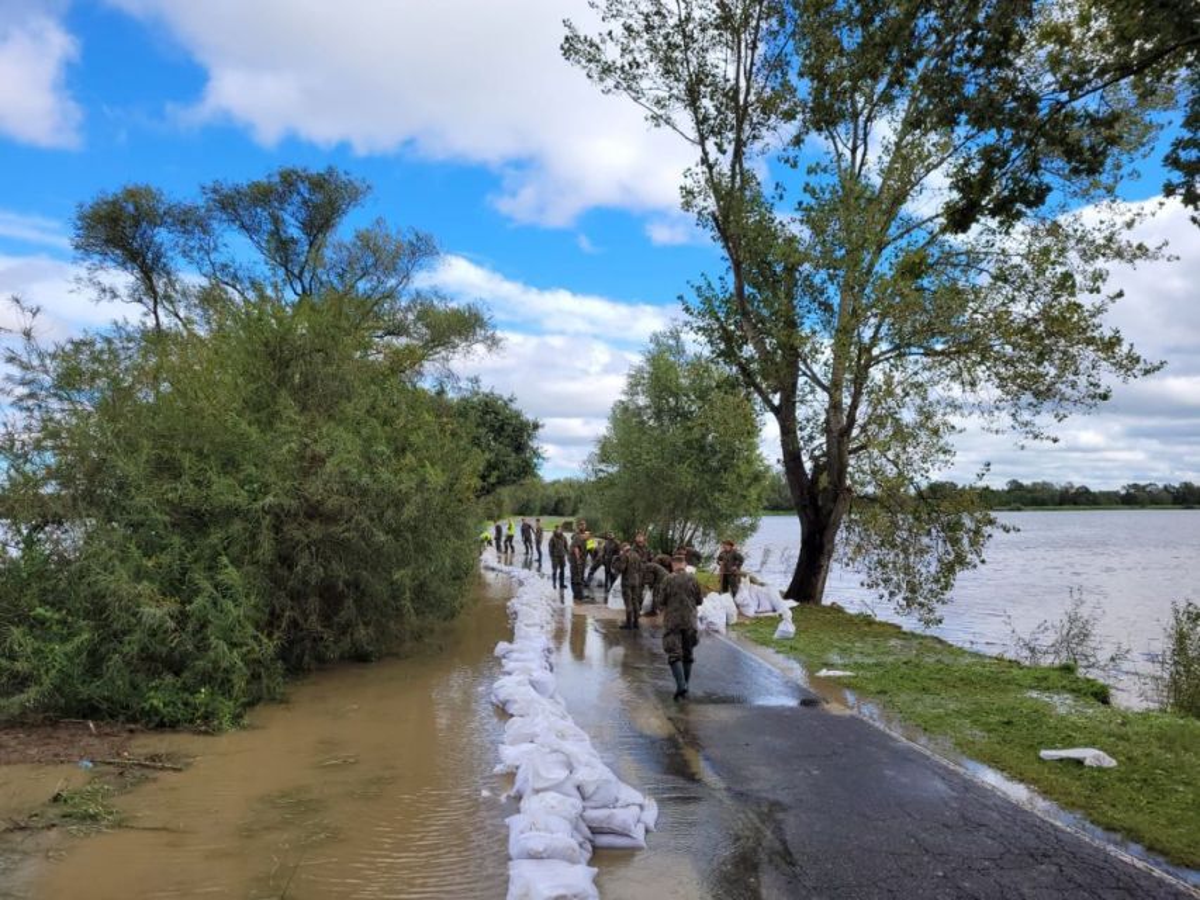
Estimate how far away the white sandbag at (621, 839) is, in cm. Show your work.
Edges: (591, 839), (645, 840)
True size ≈ 34.1 cm
Size in the image = √((645 - 591)² + (840 - 839)²) = 54 px
Focal length ≈ 810 px
Depth = focal length · true size / size in the image = 810 · 34.1 / 54 = 511.5 cm
